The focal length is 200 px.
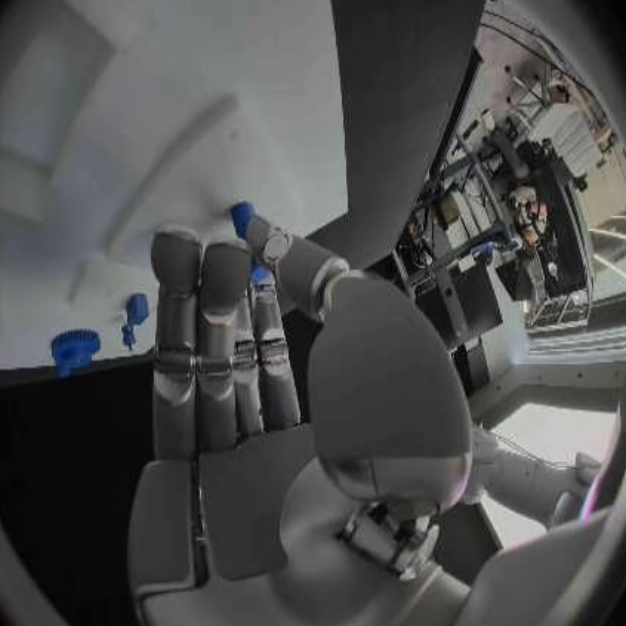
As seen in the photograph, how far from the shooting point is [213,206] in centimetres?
11.3

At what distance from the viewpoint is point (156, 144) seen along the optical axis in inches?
2.32

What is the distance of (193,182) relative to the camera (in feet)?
0.285

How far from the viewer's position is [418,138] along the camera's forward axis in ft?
0.490

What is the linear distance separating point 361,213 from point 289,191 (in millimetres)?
143

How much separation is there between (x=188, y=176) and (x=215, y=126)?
2.7 centimetres

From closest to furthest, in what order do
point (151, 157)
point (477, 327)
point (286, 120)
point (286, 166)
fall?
point (151, 157) < point (286, 120) < point (286, 166) < point (477, 327)

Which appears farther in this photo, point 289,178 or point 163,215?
point 289,178

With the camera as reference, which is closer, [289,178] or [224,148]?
[224,148]

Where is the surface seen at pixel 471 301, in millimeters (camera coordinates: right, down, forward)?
(892, -51, 920)

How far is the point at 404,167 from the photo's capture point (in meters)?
0.189

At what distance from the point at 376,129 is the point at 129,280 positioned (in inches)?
8.69

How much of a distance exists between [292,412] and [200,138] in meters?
0.127

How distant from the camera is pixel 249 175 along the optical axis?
0.108 metres

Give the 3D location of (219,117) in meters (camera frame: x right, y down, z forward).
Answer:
(-0.042, -0.073, 0.068)

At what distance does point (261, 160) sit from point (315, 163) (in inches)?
1.76

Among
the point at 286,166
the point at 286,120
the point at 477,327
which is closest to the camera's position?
the point at 286,120

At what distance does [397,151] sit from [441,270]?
3.560 feet

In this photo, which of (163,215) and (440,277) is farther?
(440,277)

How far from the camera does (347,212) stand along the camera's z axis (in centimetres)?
23.1

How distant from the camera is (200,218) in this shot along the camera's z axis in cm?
11.4

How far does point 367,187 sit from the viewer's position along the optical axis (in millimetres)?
200

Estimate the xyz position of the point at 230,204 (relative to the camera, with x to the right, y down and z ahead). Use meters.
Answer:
(-0.056, -0.059, 0.120)
